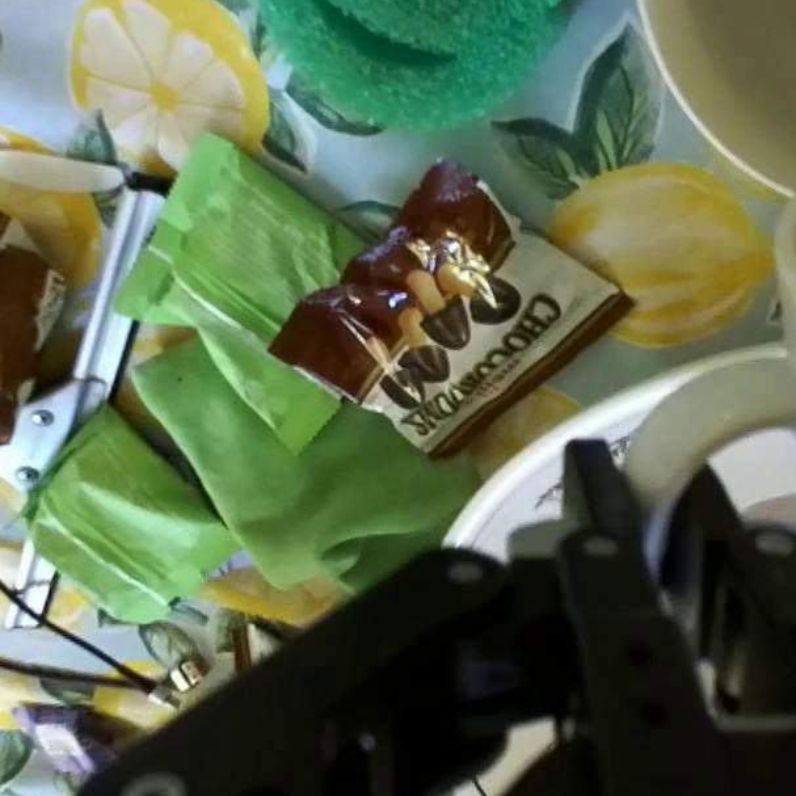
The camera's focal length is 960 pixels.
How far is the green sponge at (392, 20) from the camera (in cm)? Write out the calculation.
Physical size ≈ 9.4 cm
Opposite edges: (260, 20), (561, 20)
Size in the image = 561 − 260 = 301 px
Depth = focal length × physical size ÷ size in the image = 960 × 9.4 ÷ 301 = 30.0 cm
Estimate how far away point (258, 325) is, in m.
0.368
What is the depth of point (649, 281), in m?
0.346
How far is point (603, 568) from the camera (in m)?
0.119
